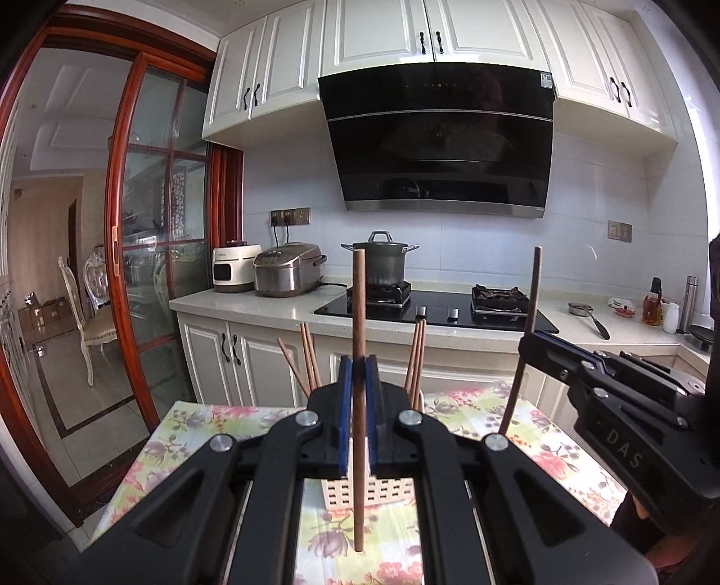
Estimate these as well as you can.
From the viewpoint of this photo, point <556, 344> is 11.9 centimeters away.
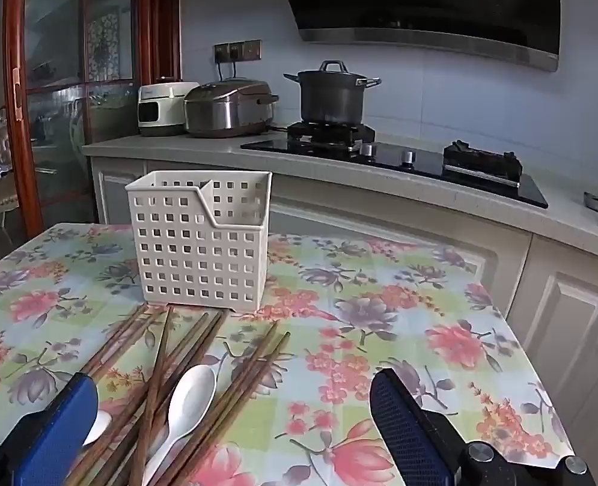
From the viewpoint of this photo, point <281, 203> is 93.2 centimeters away.
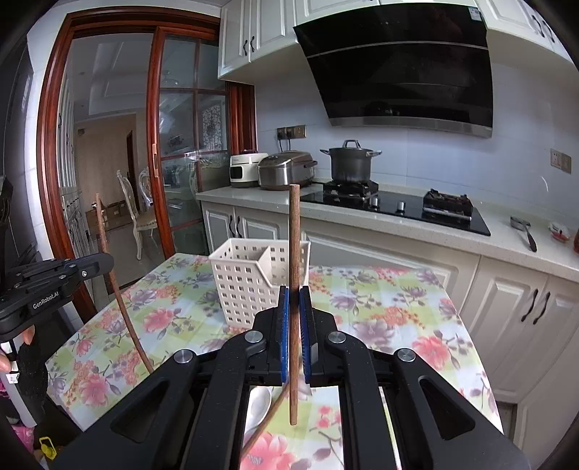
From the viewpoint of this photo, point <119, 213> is 438.0 centimeters away.
